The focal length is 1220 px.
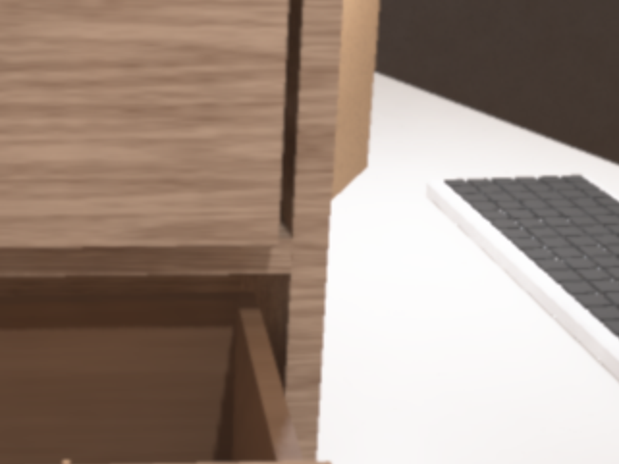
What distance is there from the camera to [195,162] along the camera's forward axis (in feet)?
1.385

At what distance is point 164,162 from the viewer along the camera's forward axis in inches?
16.55

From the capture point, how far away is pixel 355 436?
1.952 ft

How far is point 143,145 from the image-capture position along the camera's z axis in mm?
417

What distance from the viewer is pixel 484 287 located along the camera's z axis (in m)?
0.784

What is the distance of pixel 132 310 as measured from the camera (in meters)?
0.479

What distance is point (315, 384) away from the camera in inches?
18.59
